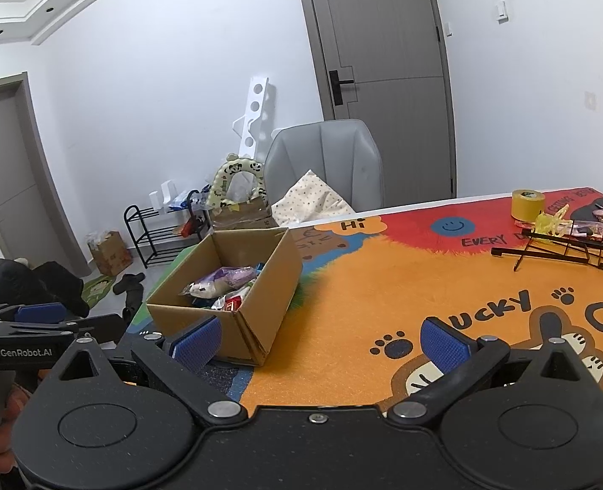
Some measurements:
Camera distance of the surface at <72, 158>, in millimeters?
2198 mm
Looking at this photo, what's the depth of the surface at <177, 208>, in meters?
2.108 m
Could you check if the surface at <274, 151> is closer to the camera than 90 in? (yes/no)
Yes
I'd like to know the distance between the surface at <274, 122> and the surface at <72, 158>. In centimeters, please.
187.4 cm
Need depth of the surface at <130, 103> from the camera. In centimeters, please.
197.9 cm
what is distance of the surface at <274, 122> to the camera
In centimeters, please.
200.7 cm
